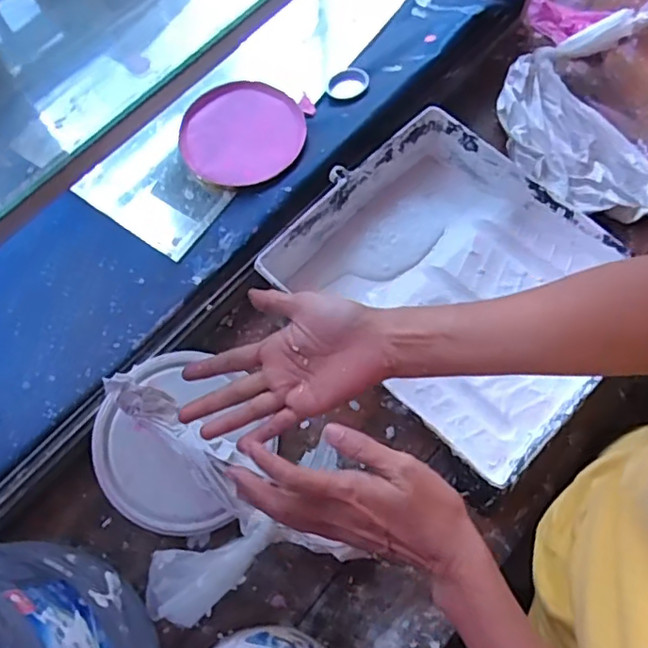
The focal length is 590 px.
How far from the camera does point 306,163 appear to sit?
0.673 meters

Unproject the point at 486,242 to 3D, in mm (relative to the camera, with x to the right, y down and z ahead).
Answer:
(187, -94, 672)

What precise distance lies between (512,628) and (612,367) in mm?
174

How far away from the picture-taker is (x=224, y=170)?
70.0 centimetres

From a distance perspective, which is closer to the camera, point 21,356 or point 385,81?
point 21,356

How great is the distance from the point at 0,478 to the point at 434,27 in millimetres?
716

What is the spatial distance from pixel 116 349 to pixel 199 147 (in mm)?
265

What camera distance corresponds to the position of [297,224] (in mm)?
642

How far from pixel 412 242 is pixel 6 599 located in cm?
51.7

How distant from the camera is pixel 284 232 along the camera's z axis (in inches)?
24.96

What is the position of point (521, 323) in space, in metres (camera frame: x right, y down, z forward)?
(0.132, 0.000, 0.392)

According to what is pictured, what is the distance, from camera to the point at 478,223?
2.255 feet

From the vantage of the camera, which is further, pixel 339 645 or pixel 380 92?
pixel 380 92

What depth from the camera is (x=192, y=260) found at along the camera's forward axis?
2.142ft

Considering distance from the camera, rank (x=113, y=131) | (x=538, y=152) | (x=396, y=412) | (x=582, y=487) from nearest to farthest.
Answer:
1. (x=113, y=131)
2. (x=582, y=487)
3. (x=396, y=412)
4. (x=538, y=152)

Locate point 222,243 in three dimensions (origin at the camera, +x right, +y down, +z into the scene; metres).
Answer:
(-0.113, -0.090, 0.651)

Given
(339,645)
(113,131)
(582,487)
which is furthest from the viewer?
(339,645)

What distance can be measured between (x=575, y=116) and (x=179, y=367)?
0.561 meters

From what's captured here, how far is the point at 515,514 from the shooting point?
1.948 ft

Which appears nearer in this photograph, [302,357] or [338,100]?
[302,357]

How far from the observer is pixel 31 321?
2.121ft

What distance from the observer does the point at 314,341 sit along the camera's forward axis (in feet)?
1.424

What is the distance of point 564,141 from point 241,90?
0.395 metres
